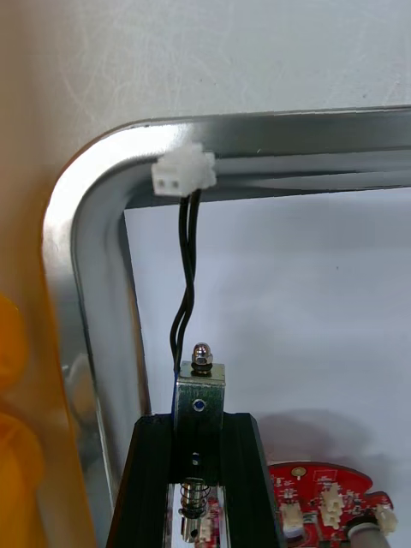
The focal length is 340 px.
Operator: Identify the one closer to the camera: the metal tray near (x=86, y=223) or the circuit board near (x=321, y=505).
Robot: Should be the metal tray.
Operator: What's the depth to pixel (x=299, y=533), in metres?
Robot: Depth: 0.160 m.
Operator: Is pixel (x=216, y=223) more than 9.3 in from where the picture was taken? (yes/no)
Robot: no
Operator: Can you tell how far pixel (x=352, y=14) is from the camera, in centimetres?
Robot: Estimated at 11.4 cm.
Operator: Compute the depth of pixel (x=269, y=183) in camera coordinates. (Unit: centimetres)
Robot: It's 12.0 cm away.
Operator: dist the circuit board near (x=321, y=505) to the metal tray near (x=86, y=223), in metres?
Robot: My estimate is 0.155 m.
